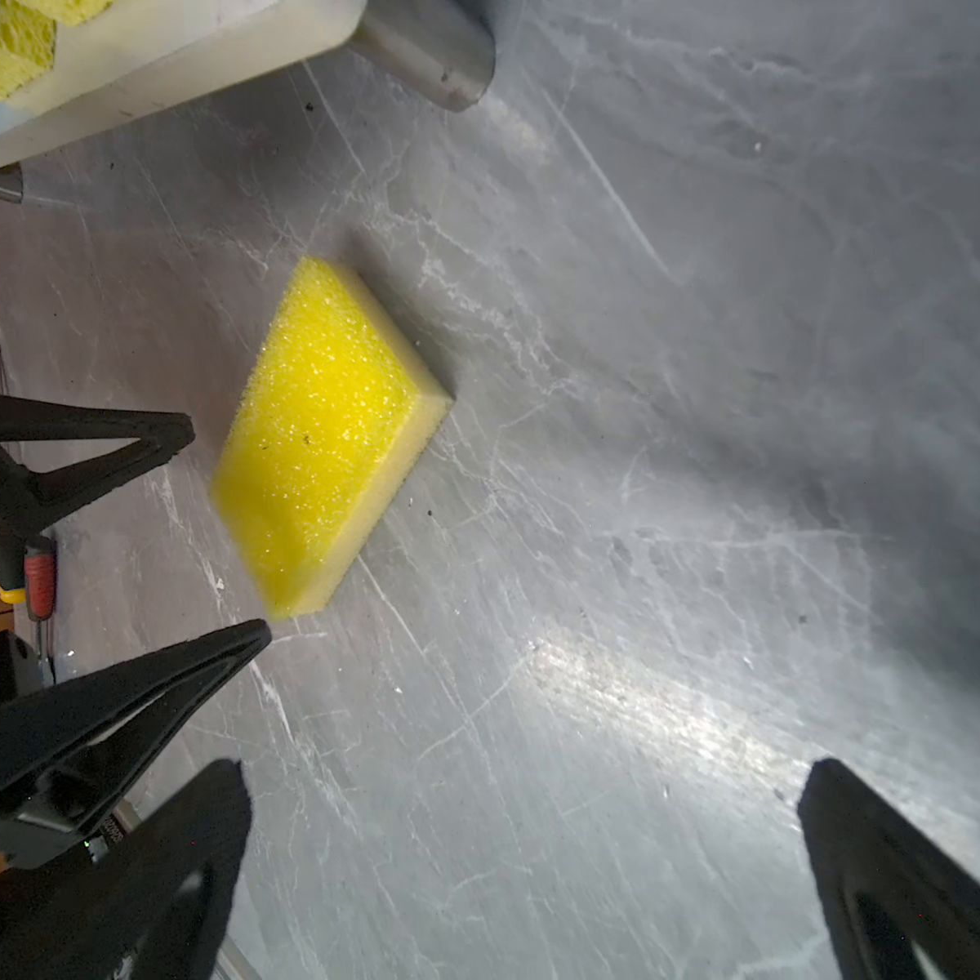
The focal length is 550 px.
[INFO] the yellow sponge near (345, 403) distance from lens: 0.182 meters.
[INFO] max dimension of the yellow sponge near (345, 403): 0.115 meters.
